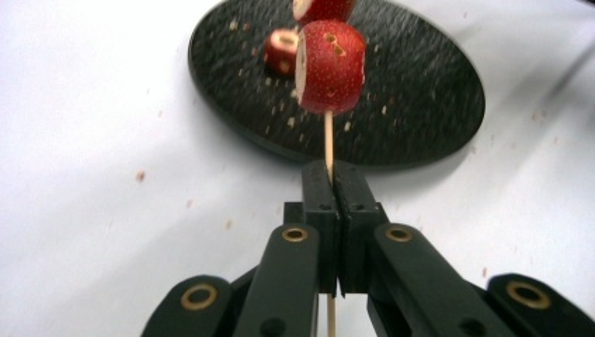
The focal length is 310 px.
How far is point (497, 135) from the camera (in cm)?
22.1
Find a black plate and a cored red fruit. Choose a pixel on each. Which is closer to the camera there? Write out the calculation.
Black plate: at (416, 117), depth: about 20.3 cm
Cored red fruit: at (331, 45), depth: about 8.2 cm
Depths: 8.2 < 20.3
Closer to the camera: cored red fruit
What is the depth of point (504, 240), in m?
0.170
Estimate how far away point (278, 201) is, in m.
0.166
